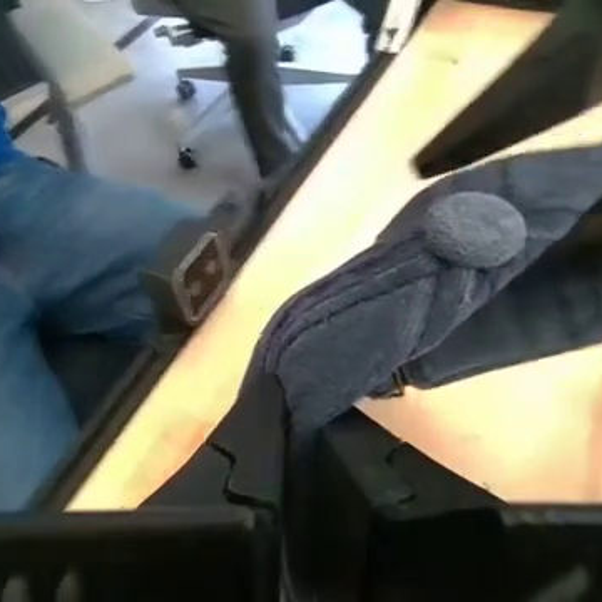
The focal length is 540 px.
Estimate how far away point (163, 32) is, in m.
2.195
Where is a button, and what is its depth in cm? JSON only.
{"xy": [467, 229], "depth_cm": 10.0}
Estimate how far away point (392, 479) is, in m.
0.065
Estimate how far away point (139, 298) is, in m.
0.661
